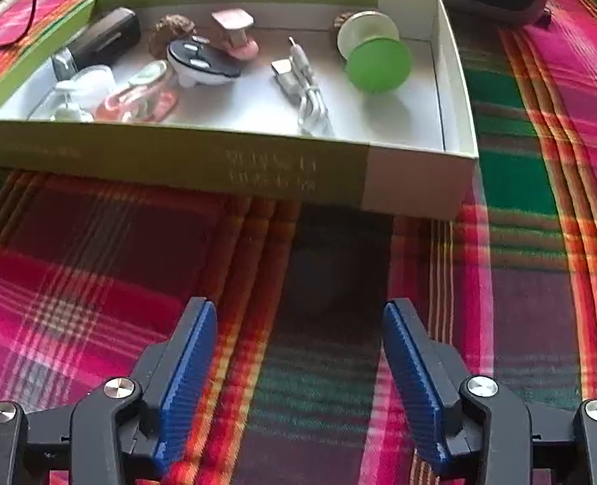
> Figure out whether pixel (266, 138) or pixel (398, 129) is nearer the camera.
Looking at pixel (398, 129) and pixel (266, 138), the camera sits closer to pixel (266, 138).
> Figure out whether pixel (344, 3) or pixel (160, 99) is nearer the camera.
Looking at pixel (160, 99) and pixel (344, 3), the camera sits closer to pixel (160, 99).
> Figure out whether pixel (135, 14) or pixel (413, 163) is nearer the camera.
Looking at pixel (413, 163) and pixel (135, 14), the camera sits closer to pixel (413, 163).
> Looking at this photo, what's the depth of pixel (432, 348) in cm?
The distance from the camera to pixel (432, 348) is 9.1 cm.
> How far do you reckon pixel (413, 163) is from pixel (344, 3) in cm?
The distance of pixel (413, 163) from pixel (344, 3) is about 14.8 cm.
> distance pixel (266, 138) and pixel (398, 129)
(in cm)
The vector from pixel (266, 138) to pixel (398, 129) has a length of 7.7 cm.
